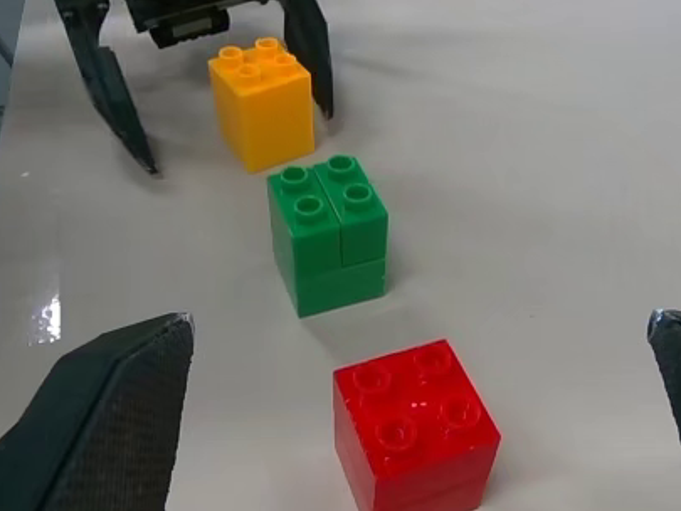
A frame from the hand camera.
1. Please report the distance between the lens and the spot at column 152, row 2. (in cm)
27.1
2. the spot at column 575, row 498 vs the spot at column 338, row 283, which is further away
spot at column 338, row 283
3. What's the depth to the spot at column 537, row 476, in cm?
17.3
4. Quick sanity check: the spot at column 658, row 350 more than 5 cm out from the camera? (Y/N)
Y
5. what depth is the spot at column 268, row 232 at
(in cm)
24.3
6. what's the real distance the spot at column 152, row 2 to the spot at column 575, row 498
(in cm)
23.8
7. What's the distance to the spot at column 69, row 491 from the camera position, in cm?
6.1
